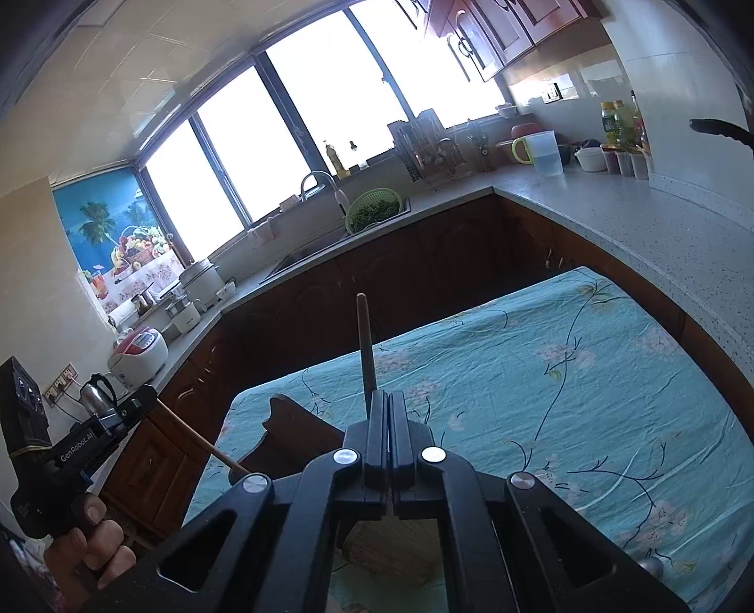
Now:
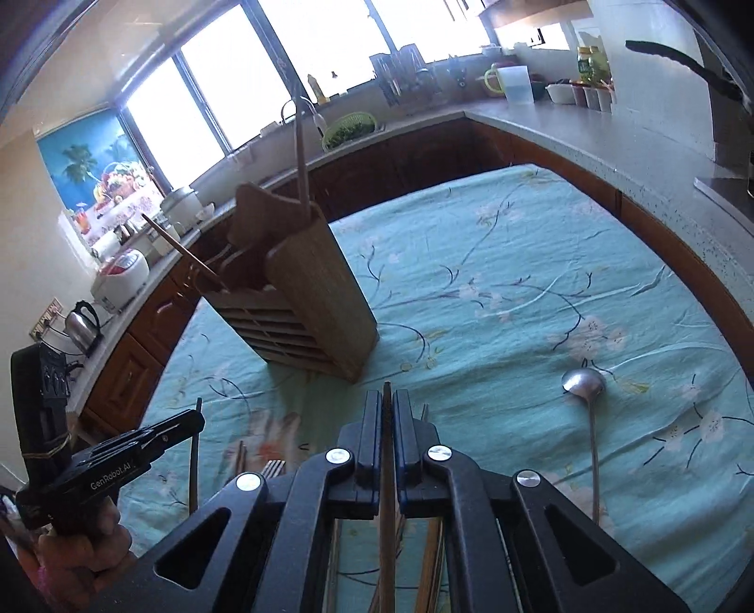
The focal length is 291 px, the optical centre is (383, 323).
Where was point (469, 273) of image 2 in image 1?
[544, 454]
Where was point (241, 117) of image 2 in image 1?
[260, 188]
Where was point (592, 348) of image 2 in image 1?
[657, 537]
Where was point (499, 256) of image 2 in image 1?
[574, 428]
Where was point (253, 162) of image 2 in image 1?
[273, 238]
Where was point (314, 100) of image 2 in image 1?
[333, 173]
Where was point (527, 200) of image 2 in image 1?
[594, 333]
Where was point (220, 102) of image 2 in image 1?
[239, 171]
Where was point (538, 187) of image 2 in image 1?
[601, 311]
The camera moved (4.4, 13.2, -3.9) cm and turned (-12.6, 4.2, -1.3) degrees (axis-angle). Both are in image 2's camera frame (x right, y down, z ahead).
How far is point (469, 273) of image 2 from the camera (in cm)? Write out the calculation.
Same point in image 1: (544, 454)
Lens distortion: too large to triangulate
Depth by eye ≈ 30.5 cm
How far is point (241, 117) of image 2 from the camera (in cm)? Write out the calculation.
Same point in image 1: (260, 188)
Lens distortion: too large to triangulate
Depth by eye ≈ 145.4 cm
